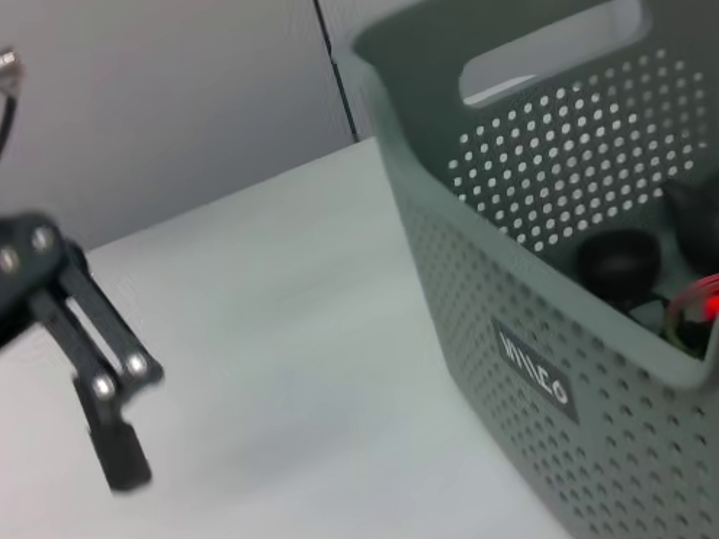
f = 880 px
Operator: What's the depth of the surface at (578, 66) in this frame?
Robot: Estimated at 47.4 centimeters.
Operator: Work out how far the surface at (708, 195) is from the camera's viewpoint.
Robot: About 47.9 centimeters from the camera.
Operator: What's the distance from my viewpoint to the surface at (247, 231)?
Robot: About 70.9 centimeters.
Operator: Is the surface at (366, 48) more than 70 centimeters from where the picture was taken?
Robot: no
